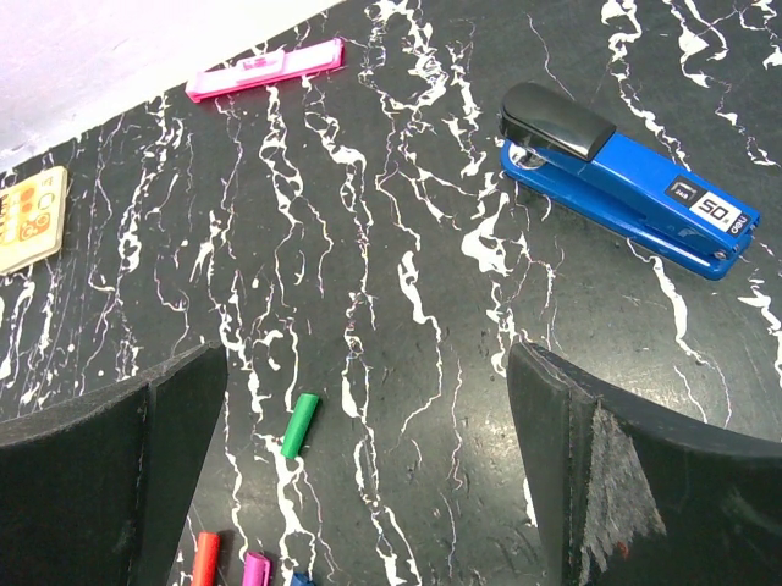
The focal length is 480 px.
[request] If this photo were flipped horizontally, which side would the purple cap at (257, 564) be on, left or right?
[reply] right
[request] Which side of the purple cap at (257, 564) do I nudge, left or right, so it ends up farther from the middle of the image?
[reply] right
